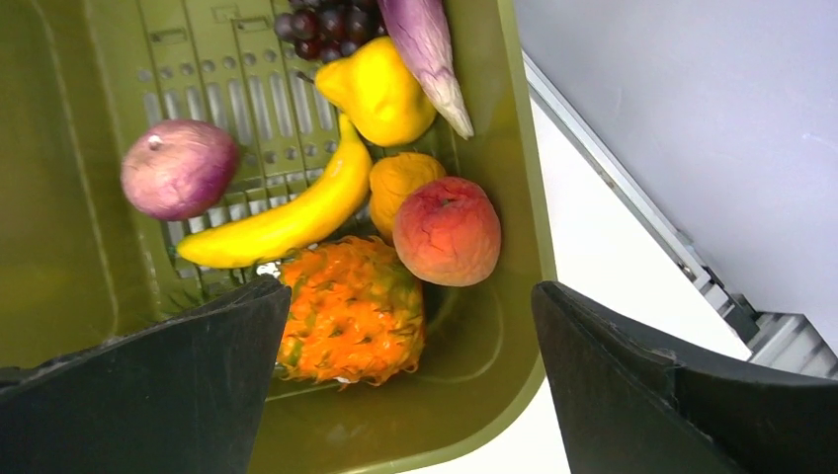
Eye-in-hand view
[request] Is the red-pink fruit near (182, 158) on the left or right of the gripper as seen in the photo?
[reply] left
[request] Determine the axial distance between the fingertips and the red-pink fruit near (182, 158). (Unit: centimeters)
[reply] 12.3
[request] How much lateral travel brings the tool tip in line with the banana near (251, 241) (centimeters)? Positive means right.
[reply] -11.0
[request] The banana — how far ahead of the fingertips along the approach axis (centimeters)?
[reply] 10.1
